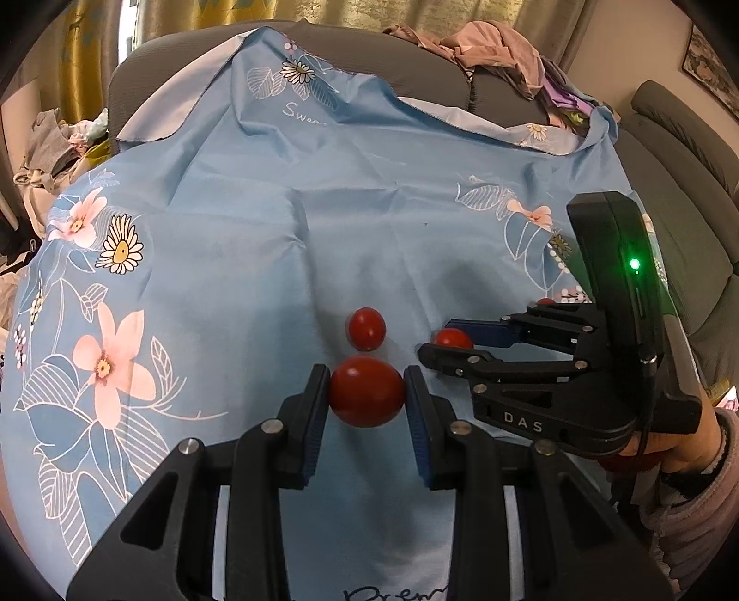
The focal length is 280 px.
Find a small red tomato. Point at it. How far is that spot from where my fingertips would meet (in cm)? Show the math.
Where the fingertips would meet: at (370, 376), depth ≈ 13.1 cm
Small red tomato: at (365, 389), depth ≈ 10.4 cm
Forward = object depth − fingertip depth = 10.4 − 13.1 = -2.7 cm
Right of the fingertips ≈ -0.2 cm
Down from the fingertips ≈ -0.2 cm
Straight-line distance = √(forward² + right² + down²) = √((-2.7)² + (-0.2)² + (-0.2)²) = 2.7 cm
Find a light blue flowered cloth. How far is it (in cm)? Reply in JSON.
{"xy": [206, 266], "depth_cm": 18.7}
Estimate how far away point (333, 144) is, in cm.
29.8
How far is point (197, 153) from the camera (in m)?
0.282
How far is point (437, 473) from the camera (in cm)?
6.4
